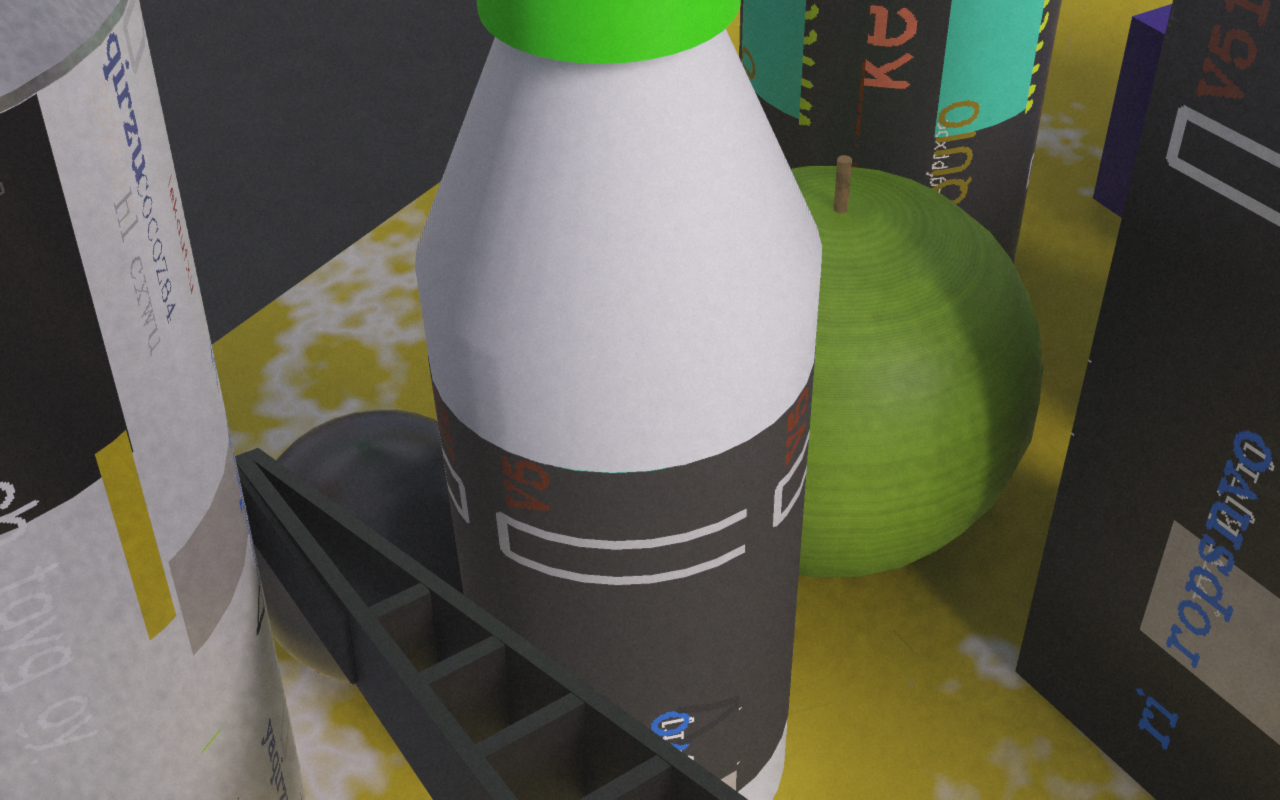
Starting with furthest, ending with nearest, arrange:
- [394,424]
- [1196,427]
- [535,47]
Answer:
[394,424] → [1196,427] → [535,47]

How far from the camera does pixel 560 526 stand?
18.7 cm

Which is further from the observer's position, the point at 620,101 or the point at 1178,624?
the point at 1178,624

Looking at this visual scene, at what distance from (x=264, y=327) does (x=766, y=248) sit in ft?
0.686

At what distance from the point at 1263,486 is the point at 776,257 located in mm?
79

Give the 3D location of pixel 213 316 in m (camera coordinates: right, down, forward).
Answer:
(-0.424, -0.083, 1.444)

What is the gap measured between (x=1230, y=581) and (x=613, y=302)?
10.7cm

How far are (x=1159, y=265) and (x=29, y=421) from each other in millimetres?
150

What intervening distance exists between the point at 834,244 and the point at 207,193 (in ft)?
4.835

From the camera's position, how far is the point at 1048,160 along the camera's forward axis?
0.402m

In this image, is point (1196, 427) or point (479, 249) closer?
point (479, 249)

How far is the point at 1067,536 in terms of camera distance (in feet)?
0.787

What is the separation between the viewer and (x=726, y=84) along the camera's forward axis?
0.544 ft

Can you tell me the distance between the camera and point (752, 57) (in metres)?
0.313

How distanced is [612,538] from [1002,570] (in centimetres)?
12.8

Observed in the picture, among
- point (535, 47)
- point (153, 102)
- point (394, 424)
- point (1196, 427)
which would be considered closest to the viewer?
point (153, 102)

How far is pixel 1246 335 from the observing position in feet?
0.629

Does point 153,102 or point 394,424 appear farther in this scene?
point 394,424

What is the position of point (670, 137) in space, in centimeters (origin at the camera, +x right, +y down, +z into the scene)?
(0.3, -2.9, 16.2)

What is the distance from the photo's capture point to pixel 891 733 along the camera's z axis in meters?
0.259

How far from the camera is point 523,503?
0.187 metres

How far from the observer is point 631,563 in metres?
0.189

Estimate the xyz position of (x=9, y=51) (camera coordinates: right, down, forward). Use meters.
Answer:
(-0.041, -0.023, 0.095)
